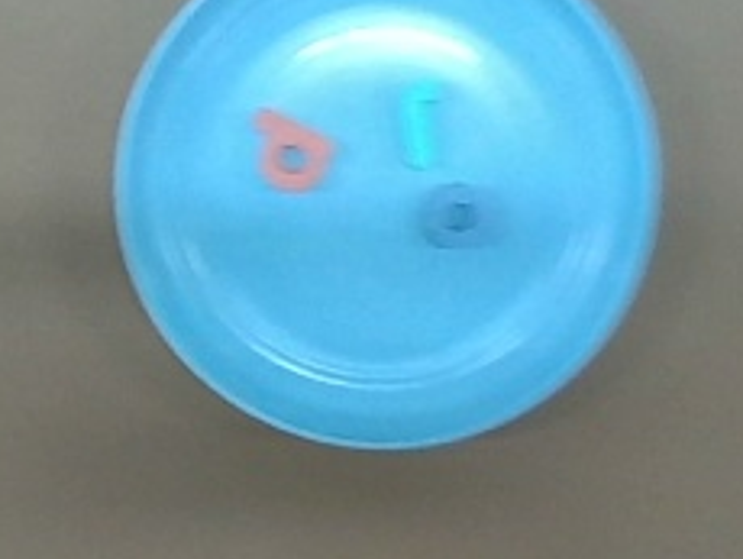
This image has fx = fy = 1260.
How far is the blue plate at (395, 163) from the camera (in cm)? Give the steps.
True span ≈ 19.9 cm
Edges: (114, 184), (657, 184)
Span in the image = 657 - 114 = 543 px
Depth = focal length × true span / span in the image = 1260 × 19.9 / 543 = 46.2 cm
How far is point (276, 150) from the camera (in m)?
0.471
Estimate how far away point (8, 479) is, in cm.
51.0
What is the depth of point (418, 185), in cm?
47.6
